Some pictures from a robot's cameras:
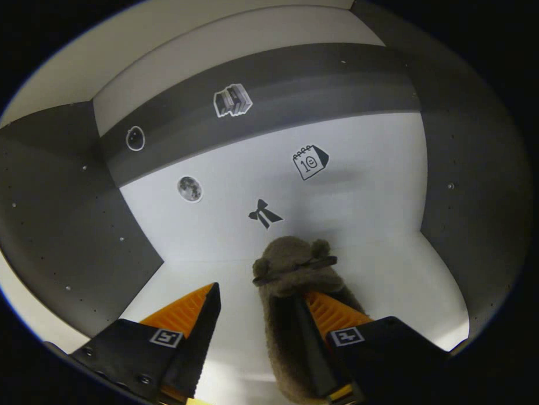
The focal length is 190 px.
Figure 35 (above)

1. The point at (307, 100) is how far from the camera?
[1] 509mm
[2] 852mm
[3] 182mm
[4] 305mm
3
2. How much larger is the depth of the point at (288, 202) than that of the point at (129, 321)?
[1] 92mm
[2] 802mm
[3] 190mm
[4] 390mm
3
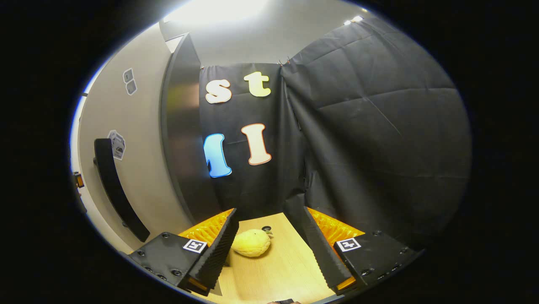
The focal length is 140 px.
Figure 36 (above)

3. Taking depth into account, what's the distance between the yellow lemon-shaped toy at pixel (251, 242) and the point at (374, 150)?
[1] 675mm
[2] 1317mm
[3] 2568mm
1
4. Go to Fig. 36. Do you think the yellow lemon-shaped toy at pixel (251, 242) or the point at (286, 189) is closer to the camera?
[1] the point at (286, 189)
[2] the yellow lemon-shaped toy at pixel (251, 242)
2
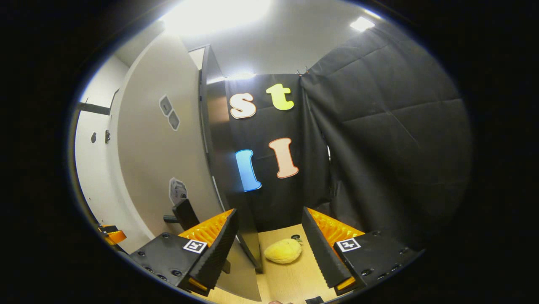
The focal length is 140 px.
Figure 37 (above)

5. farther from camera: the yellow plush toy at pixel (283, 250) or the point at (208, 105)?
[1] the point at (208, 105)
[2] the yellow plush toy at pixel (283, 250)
2
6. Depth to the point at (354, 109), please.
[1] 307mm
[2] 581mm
2
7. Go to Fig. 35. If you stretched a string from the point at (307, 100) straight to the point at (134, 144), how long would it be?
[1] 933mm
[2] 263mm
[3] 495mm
2
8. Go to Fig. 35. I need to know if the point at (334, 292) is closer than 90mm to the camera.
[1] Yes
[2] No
2
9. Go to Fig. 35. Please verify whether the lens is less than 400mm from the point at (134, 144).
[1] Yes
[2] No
1
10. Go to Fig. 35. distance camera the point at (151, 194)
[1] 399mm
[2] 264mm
2
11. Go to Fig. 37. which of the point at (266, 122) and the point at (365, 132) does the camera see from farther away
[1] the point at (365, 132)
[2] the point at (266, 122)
2
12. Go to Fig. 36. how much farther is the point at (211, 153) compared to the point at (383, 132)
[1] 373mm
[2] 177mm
1
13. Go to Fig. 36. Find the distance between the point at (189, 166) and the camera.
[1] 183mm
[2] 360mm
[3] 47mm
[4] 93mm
2
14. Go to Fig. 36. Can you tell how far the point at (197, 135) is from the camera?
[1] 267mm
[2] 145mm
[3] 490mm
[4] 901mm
3
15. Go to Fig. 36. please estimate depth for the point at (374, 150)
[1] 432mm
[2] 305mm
1
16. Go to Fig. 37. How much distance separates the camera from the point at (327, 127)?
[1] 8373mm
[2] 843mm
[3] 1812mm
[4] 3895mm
2
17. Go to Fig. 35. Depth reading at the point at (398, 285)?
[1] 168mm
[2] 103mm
1
